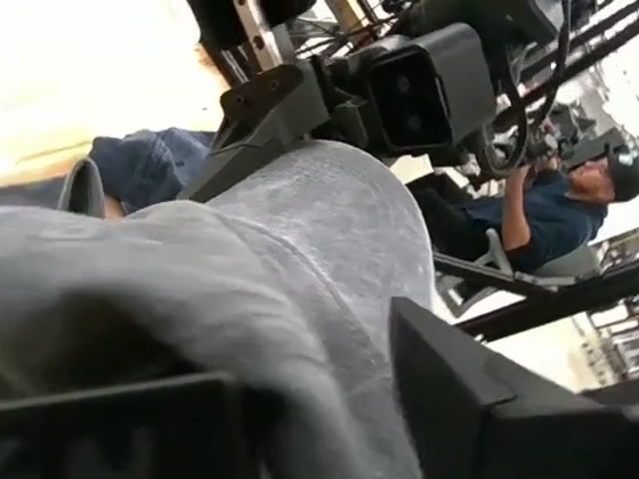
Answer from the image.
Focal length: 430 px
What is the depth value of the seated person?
About 172.6 centimeters.
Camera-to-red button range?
No red button visible.
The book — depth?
Can't see any book.
